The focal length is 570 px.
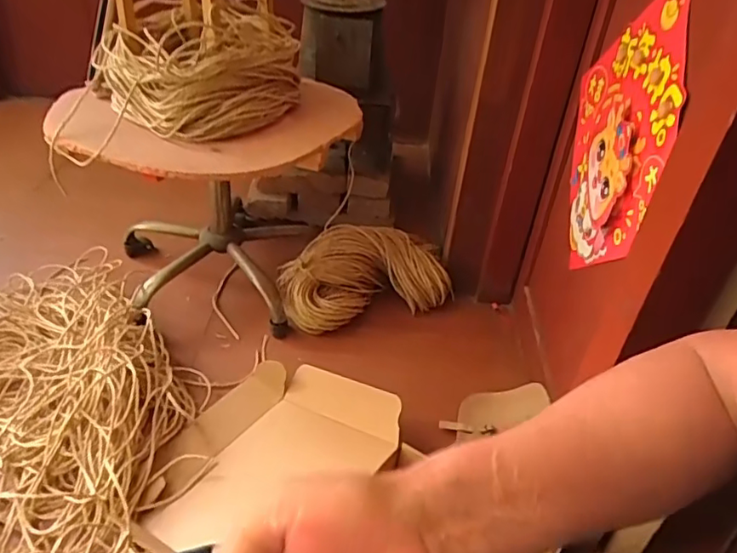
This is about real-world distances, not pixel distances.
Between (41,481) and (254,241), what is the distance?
23.71 inches

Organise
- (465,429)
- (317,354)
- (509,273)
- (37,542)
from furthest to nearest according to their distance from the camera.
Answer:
(509,273), (317,354), (465,429), (37,542)

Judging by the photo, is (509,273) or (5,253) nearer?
(509,273)

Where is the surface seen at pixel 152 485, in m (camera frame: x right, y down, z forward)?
(-0.325, 0.315, 0.866)

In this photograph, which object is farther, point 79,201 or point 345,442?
point 79,201

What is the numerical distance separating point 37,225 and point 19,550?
965mm

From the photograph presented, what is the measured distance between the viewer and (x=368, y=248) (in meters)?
1.207

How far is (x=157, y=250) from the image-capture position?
131.0 cm

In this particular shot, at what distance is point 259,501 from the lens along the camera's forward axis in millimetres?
873

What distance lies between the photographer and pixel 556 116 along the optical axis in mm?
997

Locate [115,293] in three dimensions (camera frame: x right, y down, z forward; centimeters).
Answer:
(-49.8, 3.4, 113.0)

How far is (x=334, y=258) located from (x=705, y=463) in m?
0.907

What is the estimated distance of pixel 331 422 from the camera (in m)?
0.954

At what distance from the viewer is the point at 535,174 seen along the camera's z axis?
1.127 m

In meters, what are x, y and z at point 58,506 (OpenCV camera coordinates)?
(-0.434, 0.322, 0.804)

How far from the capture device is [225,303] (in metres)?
1.191

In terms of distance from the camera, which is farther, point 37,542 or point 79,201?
point 79,201

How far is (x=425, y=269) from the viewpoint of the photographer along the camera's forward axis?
4.086ft

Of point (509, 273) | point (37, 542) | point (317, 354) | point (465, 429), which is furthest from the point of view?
point (509, 273)

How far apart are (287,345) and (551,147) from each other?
63.3cm

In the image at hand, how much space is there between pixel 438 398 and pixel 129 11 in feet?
2.802

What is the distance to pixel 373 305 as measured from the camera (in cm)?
120.9

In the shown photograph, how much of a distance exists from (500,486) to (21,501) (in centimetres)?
76.9
